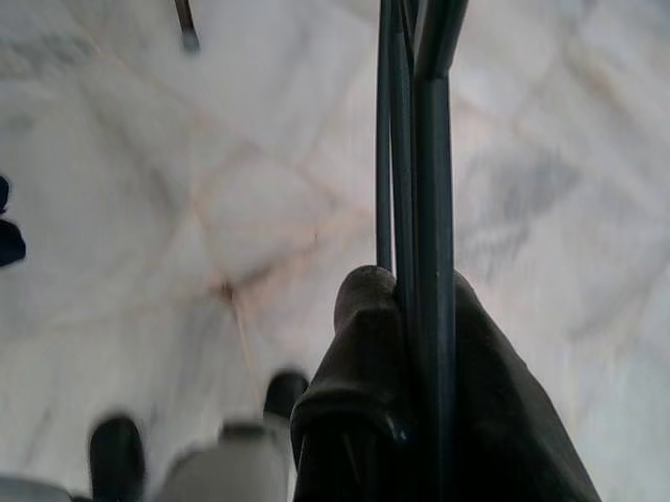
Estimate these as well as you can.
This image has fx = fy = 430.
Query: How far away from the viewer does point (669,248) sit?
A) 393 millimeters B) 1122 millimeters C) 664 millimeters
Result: C)
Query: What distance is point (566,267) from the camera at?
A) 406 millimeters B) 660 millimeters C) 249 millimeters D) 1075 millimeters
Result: B)
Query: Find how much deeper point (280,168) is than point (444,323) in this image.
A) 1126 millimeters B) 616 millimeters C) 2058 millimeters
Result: B)
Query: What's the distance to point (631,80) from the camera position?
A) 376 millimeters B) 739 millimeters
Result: B)
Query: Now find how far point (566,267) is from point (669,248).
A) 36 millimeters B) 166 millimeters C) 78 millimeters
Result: B)
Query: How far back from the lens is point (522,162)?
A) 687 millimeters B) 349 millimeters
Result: A)
